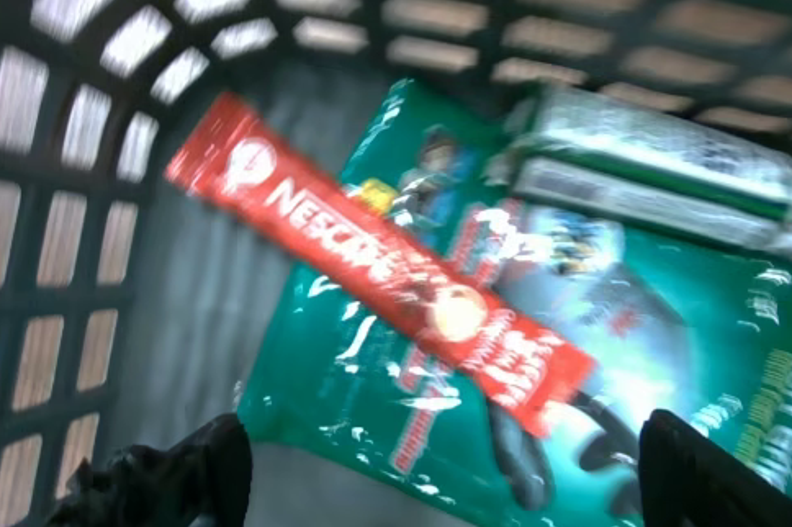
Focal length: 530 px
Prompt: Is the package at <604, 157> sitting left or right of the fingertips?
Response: Right

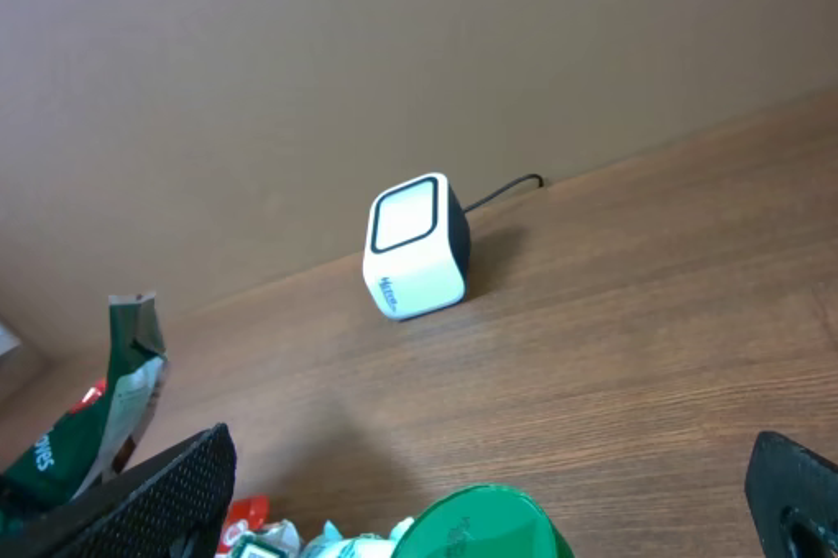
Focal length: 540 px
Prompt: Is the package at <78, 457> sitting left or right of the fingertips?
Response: Left

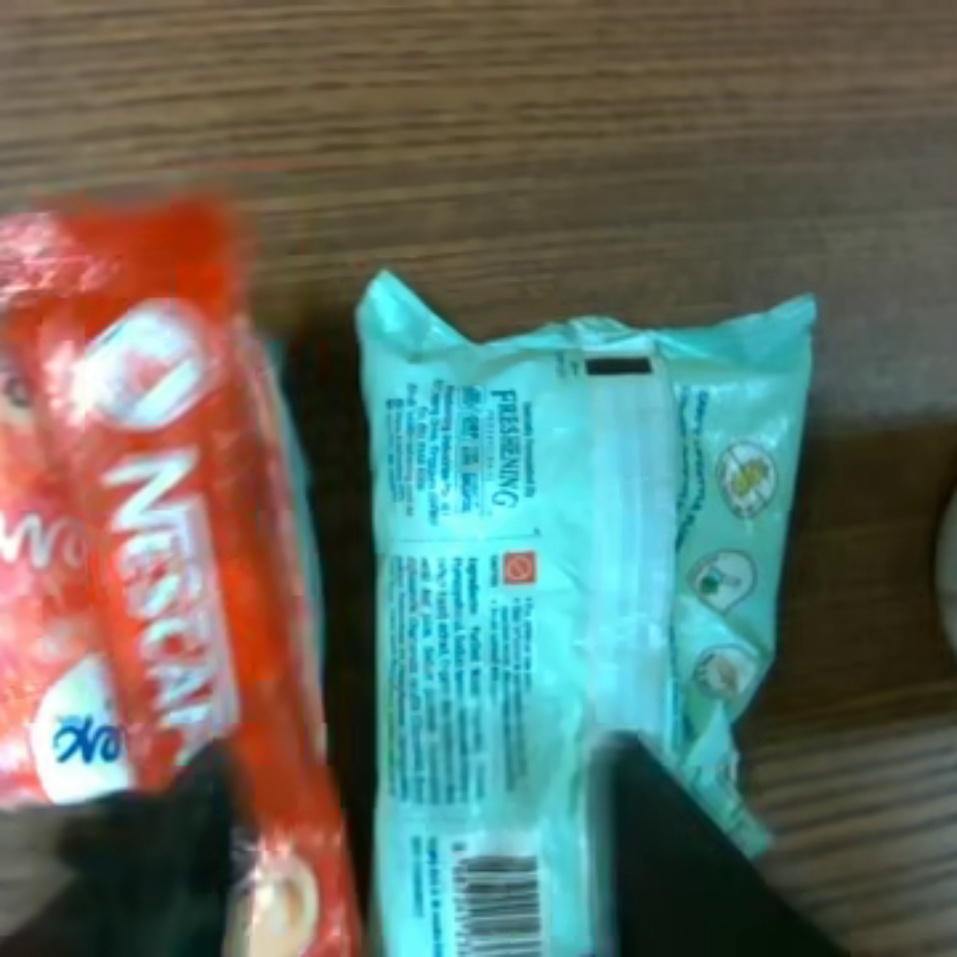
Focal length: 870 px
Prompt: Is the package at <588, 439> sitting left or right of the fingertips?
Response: Right

